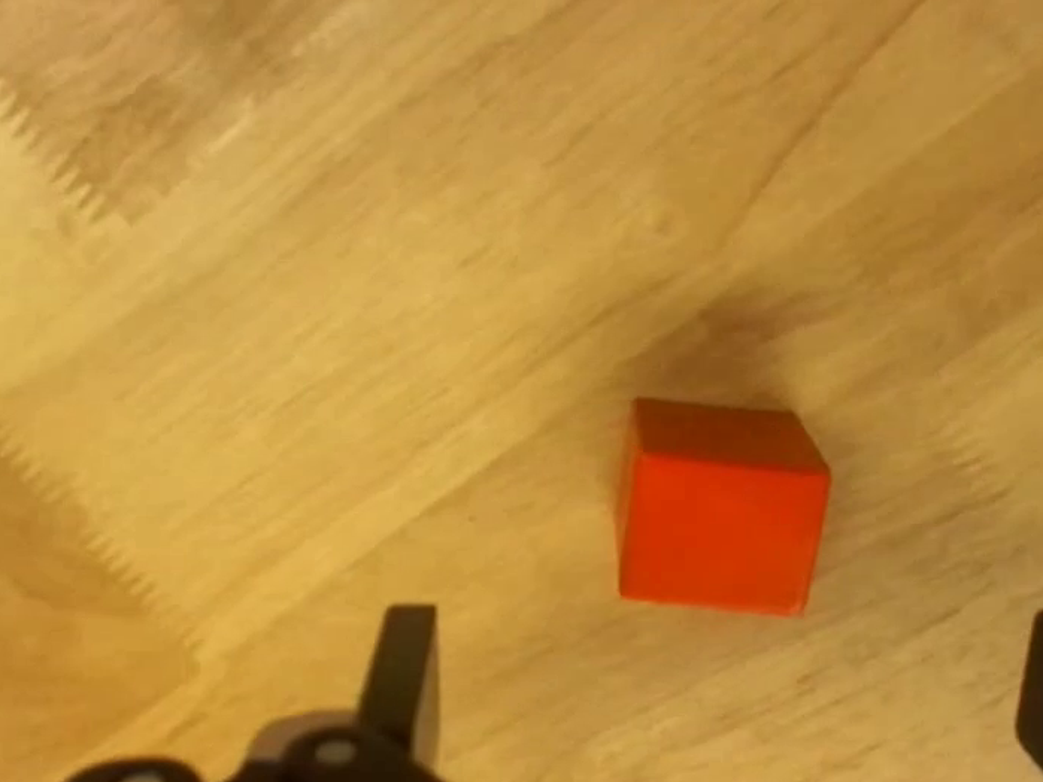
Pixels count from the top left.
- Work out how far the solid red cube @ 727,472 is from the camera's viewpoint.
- 185 millimeters
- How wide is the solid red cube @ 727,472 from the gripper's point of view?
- 35 millimeters
